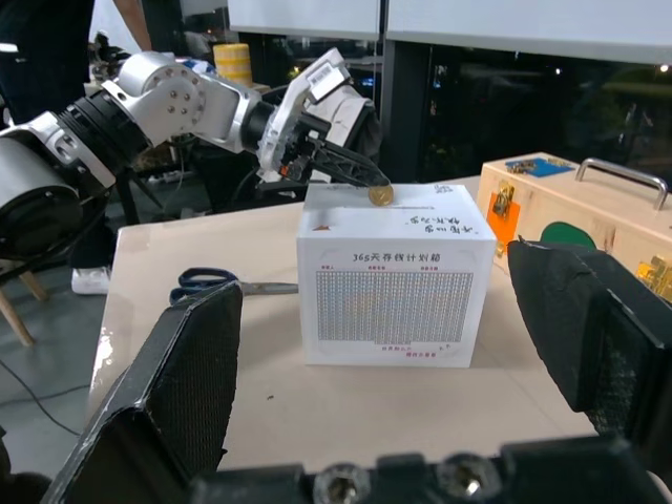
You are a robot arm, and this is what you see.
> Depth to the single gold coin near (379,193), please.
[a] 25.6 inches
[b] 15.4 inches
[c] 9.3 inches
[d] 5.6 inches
b
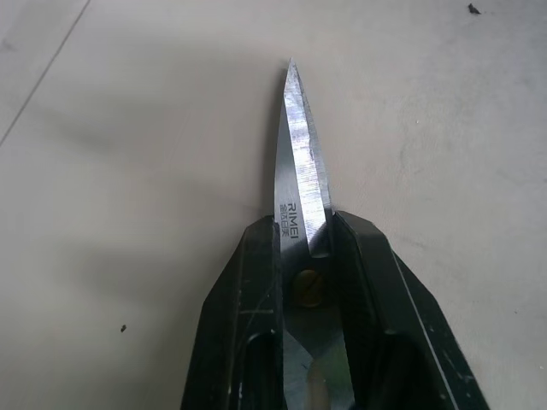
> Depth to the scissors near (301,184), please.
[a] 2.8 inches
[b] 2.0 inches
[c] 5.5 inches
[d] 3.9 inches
d
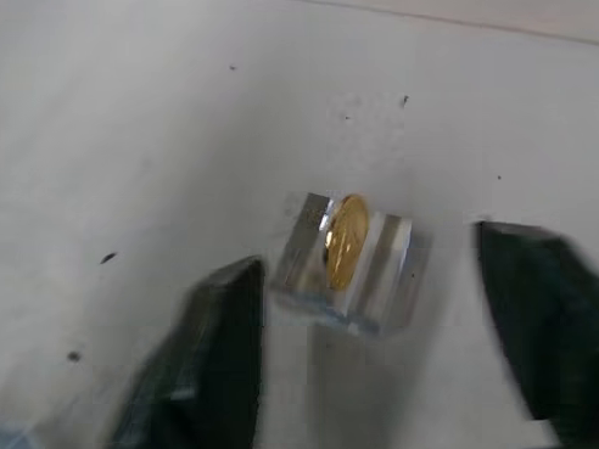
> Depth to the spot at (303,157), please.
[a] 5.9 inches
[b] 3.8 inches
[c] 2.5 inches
a
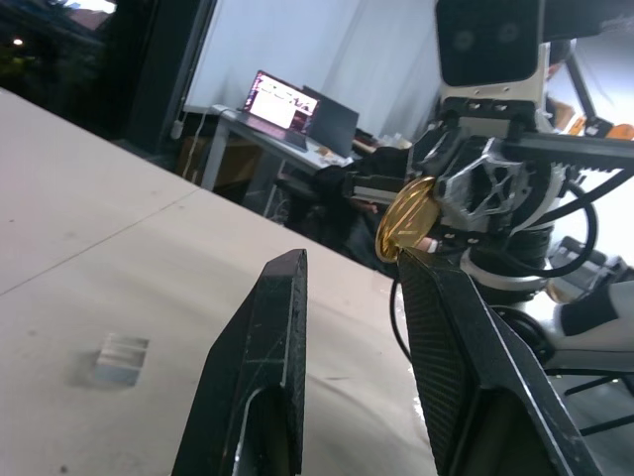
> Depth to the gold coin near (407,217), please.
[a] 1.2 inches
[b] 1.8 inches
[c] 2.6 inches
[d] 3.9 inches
d
